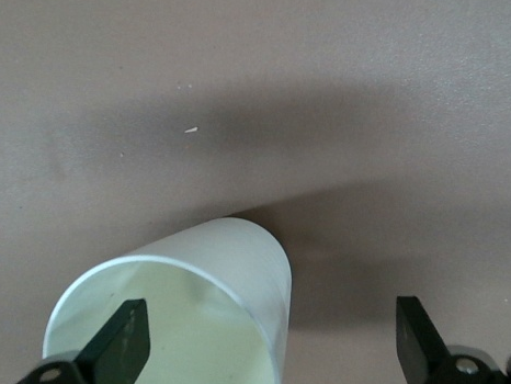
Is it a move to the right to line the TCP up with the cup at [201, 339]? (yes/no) No.
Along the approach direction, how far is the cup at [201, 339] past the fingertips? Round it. 1 in.
